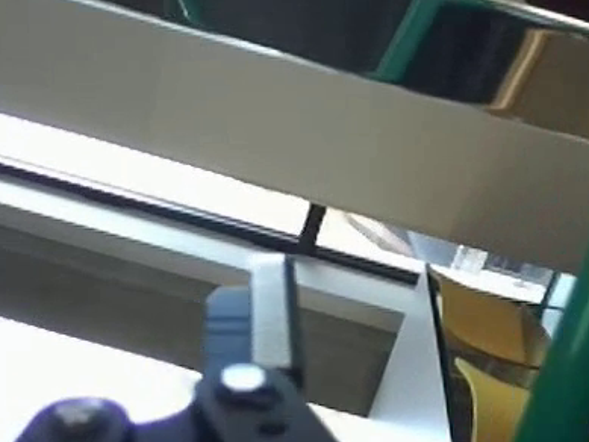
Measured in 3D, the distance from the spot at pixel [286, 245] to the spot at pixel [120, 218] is 0.65 metres.
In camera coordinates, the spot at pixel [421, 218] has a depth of 3.66 metres.
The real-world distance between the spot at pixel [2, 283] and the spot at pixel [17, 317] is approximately 0.14 metres.
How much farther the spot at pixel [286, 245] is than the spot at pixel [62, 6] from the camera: 0.59 metres.
